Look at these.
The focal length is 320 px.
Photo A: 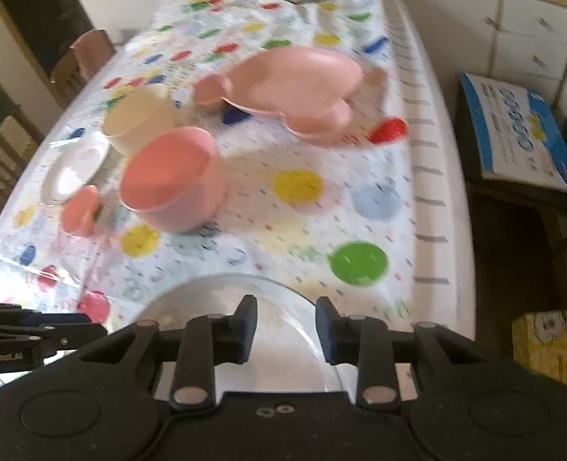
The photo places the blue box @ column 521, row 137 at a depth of 636 mm.
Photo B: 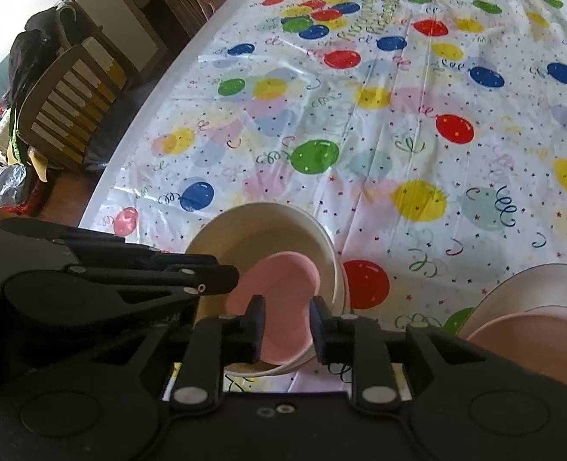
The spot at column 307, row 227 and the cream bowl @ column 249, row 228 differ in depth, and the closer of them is the spot at column 307, row 227.
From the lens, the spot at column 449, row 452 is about 38 mm away.
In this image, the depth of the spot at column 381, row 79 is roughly 347 mm.
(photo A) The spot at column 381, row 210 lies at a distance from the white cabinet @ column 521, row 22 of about 892 mm.
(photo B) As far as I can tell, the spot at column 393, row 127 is 314 mm from the camera.
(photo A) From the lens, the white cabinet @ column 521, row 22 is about 584 mm away.
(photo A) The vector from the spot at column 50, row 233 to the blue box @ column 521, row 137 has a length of 1027 mm.
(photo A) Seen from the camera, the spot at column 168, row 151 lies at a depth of 345 mm.
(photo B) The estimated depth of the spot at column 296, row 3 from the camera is 489 mm.
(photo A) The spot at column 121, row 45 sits 1207 mm from the camera.
